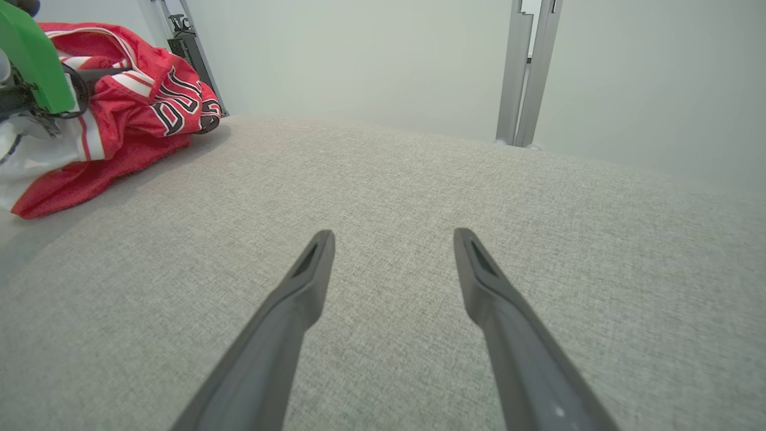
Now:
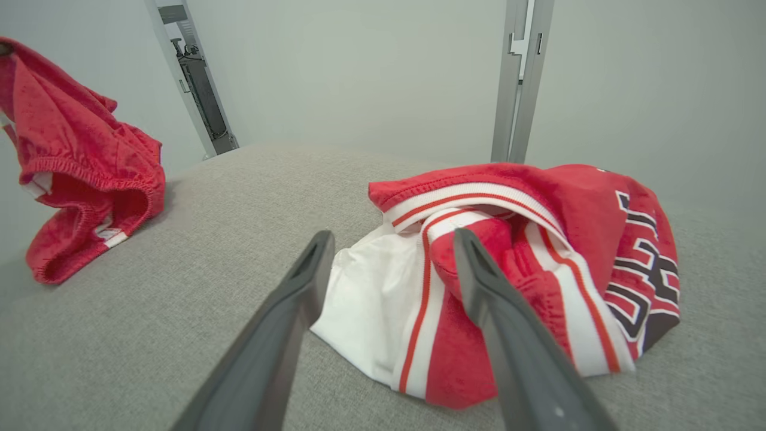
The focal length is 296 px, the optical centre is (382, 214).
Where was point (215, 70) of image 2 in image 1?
[206, 41]
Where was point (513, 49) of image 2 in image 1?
[524, 9]
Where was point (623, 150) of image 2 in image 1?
[646, 125]
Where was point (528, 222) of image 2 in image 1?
moved
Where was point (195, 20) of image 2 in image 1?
out of view
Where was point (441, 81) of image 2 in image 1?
[443, 46]
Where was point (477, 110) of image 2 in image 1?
[482, 79]
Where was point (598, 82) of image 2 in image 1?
[622, 45]
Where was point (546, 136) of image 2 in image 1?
[558, 109]
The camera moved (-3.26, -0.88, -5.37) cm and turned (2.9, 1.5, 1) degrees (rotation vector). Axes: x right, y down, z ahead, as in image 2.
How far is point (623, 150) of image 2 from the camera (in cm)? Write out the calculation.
Match in image 1: (646, 125)
Lens distortion: too large to triangulate
Estimated depth ≈ 55.2 cm
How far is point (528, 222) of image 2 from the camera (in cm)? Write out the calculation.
Match in image 1: it moved, so can't triangulate
Estimated depth ≈ 14.7 cm
